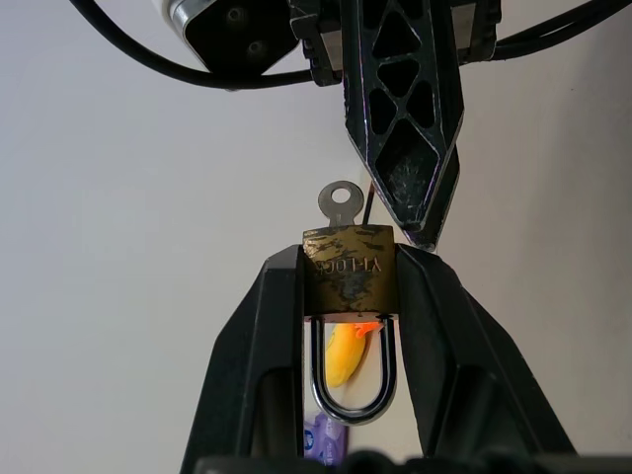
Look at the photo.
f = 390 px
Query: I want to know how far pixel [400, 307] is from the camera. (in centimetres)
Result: 9.1 centimetres.
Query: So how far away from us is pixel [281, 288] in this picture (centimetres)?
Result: 7.6 centimetres.
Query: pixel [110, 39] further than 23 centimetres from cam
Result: No.
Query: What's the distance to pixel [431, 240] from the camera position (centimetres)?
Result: 9.7 centimetres.
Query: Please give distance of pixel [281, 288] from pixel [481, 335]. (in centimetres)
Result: 3.7 centimetres.
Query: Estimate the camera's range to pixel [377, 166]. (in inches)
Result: 3.6 inches.
